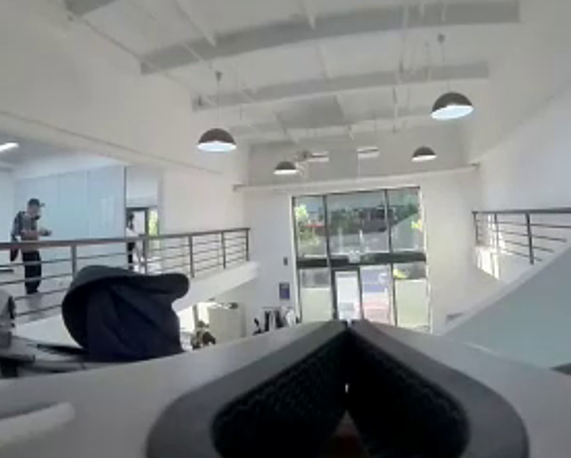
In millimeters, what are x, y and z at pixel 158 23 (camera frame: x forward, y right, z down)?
(3415, -1719, -2478)

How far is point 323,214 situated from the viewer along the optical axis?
291.14 inches

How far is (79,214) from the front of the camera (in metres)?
5.869

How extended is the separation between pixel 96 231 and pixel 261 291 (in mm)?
3950

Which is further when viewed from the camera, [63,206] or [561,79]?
[63,206]

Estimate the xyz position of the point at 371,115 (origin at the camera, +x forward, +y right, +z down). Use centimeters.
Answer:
(587.7, 170.1, -230.6)

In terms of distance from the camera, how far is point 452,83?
178.47 inches

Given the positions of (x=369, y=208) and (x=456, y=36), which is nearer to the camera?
(x=456, y=36)

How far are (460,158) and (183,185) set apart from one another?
5.814 m

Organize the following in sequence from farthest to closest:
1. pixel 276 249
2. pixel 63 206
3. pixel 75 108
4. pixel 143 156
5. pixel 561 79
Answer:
pixel 276 249, pixel 63 206, pixel 143 156, pixel 75 108, pixel 561 79

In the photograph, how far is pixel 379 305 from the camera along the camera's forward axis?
719.5cm

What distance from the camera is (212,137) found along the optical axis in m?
3.813

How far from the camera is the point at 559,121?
8.560ft

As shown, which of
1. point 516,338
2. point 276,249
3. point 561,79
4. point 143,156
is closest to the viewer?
point 516,338

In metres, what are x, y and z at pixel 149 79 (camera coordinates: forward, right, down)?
(4.689, -2.289, -2.316)

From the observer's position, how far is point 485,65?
384.0cm

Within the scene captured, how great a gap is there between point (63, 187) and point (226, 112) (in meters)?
3.712

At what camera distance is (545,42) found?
2.306 m

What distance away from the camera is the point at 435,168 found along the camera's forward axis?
20.359 ft

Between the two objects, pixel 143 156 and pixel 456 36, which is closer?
pixel 456 36

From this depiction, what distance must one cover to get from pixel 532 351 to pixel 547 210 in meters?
2.812

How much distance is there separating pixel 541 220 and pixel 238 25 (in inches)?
192.47

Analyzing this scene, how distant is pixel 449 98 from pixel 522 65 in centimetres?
145.6
